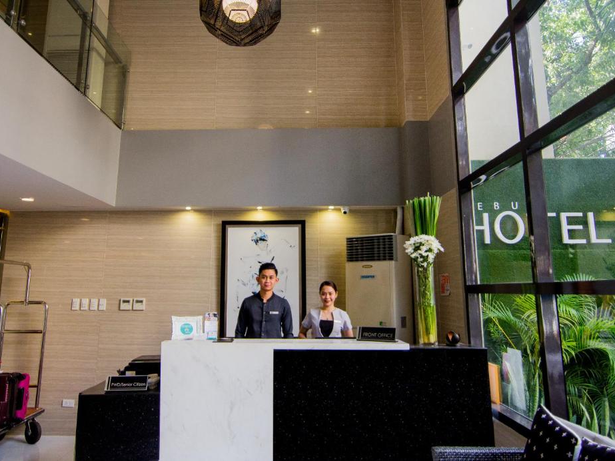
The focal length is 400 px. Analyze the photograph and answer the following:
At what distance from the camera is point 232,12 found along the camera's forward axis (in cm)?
287

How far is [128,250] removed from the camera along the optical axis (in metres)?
4.96

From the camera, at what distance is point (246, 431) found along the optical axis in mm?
2296

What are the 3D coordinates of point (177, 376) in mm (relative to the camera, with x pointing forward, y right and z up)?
(2360, -758, -855)

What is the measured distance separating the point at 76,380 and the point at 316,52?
5.03 meters

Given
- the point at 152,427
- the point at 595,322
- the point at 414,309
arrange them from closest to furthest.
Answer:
the point at 595,322, the point at 152,427, the point at 414,309

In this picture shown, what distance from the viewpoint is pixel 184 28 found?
5.42 metres

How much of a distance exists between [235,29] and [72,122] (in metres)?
1.96

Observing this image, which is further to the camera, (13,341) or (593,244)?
(13,341)

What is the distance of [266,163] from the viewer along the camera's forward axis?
187 inches

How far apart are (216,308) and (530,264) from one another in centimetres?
343

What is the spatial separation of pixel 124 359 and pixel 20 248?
6.27ft

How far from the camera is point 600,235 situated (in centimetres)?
212

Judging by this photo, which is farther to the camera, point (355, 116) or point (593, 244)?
point (355, 116)

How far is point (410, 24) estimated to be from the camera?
16.0 ft

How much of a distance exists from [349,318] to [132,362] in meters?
2.13

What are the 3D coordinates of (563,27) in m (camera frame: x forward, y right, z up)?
(2.45, 1.60, 1.27)

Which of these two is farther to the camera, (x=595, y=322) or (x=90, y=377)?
(x=90, y=377)

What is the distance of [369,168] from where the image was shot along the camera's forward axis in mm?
4723

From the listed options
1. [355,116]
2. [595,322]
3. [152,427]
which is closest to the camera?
[595,322]

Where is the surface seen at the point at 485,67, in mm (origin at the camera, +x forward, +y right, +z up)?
(3494, 1575, 1441)

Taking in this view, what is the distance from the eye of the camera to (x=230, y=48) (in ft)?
17.6

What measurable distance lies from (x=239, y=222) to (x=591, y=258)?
364 centimetres
